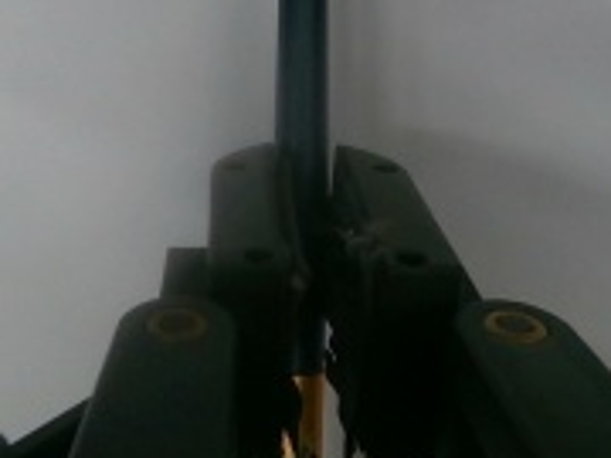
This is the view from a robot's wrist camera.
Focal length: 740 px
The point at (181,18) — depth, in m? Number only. 0.121
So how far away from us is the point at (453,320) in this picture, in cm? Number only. 7.6
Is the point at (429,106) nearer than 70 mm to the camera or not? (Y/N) N
